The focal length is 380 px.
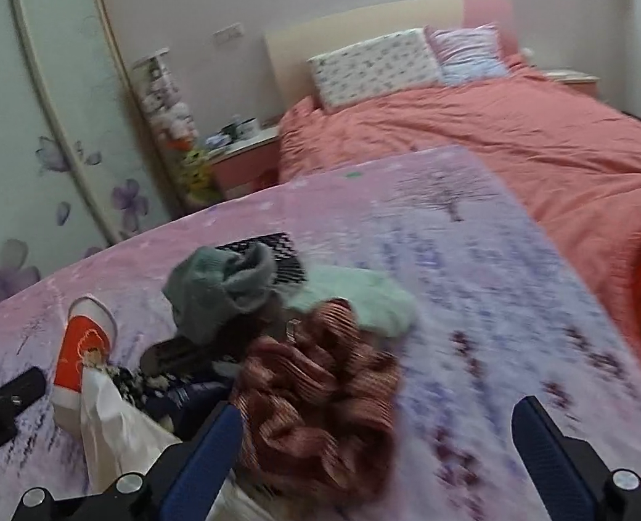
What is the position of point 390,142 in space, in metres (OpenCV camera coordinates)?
(0.242, -0.432, 1.321)

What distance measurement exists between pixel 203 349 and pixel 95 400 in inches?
3.58

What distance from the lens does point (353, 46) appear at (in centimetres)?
187.0

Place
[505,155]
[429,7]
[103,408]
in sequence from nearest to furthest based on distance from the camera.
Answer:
[103,408], [505,155], [429,7]

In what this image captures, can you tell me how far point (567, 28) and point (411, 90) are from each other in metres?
1.410

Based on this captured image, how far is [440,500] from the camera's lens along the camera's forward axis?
139 millimetres

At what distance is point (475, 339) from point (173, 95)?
224.7 centimetres

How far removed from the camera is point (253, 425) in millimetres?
152

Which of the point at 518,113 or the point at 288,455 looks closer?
the point at 288,455

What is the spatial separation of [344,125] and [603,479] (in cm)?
171.0

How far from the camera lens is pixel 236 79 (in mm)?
2100

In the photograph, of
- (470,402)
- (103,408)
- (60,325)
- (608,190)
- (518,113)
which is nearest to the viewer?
(103,408)

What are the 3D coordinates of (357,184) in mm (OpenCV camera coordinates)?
(41, -88, 430)

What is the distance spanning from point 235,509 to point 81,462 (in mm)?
166

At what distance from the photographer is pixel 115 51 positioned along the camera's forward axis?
73.09 inches

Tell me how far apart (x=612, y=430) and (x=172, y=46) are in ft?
8.302

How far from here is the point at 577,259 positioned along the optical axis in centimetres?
56.0

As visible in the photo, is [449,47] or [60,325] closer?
[60,325]

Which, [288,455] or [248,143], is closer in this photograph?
[288,455]

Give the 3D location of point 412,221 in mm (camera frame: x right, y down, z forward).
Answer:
(82, -36, 333)

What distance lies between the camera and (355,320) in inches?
8.12

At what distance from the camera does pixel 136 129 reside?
207.4cm

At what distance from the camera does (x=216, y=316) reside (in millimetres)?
211
